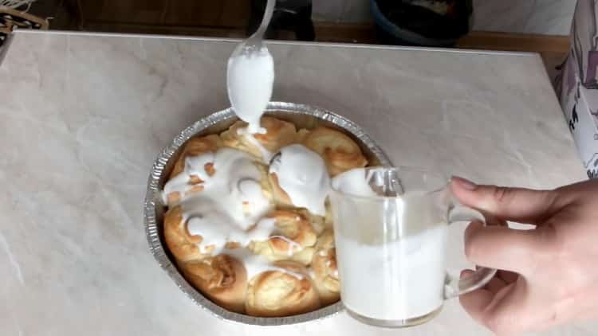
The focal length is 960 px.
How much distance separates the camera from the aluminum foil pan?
I'd estimate 0.861 meters.
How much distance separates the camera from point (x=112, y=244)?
I'd estimate 0.808 meters.
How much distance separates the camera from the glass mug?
I'd estimate 0.651 meters.
